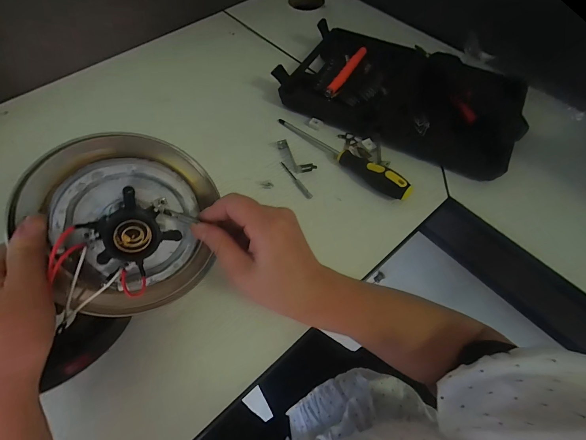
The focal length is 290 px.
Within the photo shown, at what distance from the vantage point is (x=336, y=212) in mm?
385

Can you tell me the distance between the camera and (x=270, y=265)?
0.204 metres

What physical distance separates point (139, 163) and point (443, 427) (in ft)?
1.043

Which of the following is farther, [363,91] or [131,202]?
[363,91]

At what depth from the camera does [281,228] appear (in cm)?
20.1

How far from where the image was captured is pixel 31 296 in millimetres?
191

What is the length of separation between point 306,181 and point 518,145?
1.208 ft

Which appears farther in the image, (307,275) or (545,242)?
(545,242)

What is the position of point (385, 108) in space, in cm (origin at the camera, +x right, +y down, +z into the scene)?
(14.2, -17.1, 44.6)

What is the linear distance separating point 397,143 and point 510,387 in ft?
1.027

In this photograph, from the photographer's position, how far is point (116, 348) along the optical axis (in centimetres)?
30.1

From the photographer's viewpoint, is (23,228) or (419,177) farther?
(419,177)

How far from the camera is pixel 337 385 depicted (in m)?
0.463

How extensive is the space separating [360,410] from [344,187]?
309 millimetres

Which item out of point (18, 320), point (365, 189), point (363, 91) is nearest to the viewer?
point (18, 320)

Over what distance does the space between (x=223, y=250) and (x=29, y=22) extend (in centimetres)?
55.5

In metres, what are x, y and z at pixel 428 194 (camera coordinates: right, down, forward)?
(0.178, -0.033, 0.385)

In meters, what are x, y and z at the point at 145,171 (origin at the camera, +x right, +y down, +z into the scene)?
(-0.113, -0.037, 0.223)

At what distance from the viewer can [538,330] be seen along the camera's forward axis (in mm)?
447

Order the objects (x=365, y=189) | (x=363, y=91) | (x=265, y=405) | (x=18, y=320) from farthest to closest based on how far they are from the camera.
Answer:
(x=265, y=405) → (x=363, y=91) → (x=365, y=189) → (x=18, y=320)

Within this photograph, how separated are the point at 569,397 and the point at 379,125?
353 millimetres

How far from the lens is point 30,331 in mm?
188

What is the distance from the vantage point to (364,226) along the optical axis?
0.375 meters
